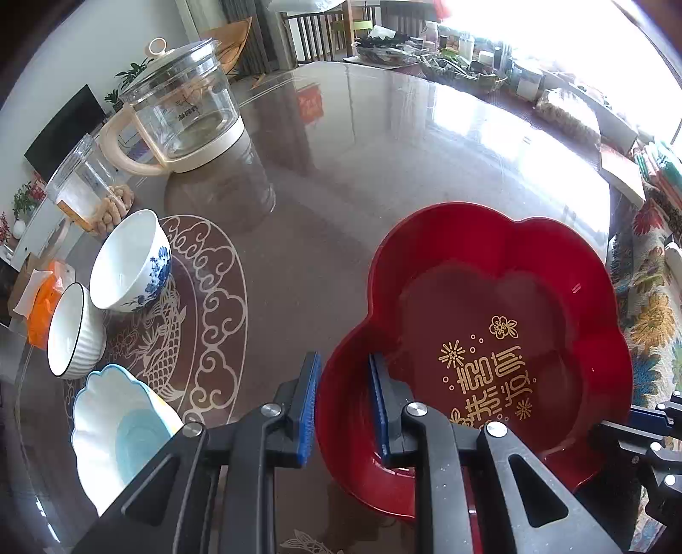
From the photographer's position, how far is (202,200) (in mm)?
280

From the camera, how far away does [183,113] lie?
0.793 feet

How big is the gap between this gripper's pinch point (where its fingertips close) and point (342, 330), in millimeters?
66

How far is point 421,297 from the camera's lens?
134mm

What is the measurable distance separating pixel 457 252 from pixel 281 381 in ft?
0.488

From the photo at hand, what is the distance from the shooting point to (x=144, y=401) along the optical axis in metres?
0.154

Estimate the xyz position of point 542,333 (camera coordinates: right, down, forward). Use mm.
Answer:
(117, 24, 122)

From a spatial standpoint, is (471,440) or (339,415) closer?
(471,440)

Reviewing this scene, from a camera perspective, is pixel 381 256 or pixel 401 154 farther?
pixel 401 154

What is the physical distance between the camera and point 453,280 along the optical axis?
0.135 meters

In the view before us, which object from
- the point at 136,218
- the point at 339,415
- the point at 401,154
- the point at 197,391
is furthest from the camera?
the point at 401,154

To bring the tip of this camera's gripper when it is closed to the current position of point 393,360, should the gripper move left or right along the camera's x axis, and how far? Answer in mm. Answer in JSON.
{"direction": "right", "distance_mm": 24}

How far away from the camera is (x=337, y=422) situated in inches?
3.87

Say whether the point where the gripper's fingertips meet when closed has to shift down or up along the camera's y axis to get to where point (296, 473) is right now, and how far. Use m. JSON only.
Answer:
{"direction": "down", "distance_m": 0.095}

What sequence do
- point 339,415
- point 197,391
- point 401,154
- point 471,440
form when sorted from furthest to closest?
1. point 401,154
2. point 197,391
3. point 339,415
4. point 471,440

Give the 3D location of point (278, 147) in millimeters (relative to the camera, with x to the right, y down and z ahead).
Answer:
(-89, -196, 305)

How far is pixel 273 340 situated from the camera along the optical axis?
0.650ft

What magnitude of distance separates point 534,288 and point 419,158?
0.209 metres

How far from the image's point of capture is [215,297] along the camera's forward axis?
22.0cm

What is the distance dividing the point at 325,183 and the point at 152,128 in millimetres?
271

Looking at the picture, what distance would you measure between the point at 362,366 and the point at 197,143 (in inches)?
14.99

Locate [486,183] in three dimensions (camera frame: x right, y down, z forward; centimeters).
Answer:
(15.8, -12.2, 24.5)

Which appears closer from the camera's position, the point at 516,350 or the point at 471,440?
the point at 471,440

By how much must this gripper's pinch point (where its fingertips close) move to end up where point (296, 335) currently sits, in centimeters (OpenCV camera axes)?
(-3.7, -0.2, 6.8)

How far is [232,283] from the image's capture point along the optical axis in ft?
0.735

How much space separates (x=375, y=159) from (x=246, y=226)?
0.162 meters

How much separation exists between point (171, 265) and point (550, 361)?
345 millimetres
